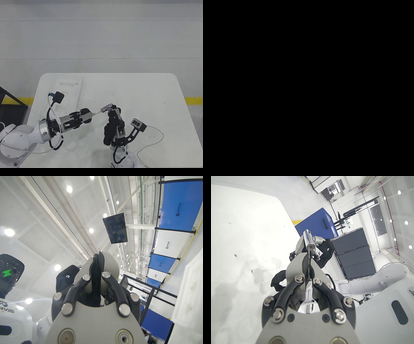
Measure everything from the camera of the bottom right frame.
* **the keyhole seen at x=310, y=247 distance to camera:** 14.9 centimeters
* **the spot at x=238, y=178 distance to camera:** 102.6 centimeters
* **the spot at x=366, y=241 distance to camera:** 340.5 centimeters
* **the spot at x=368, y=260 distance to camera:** 365.7 centimeters
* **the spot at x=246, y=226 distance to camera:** 34.7 centimeters
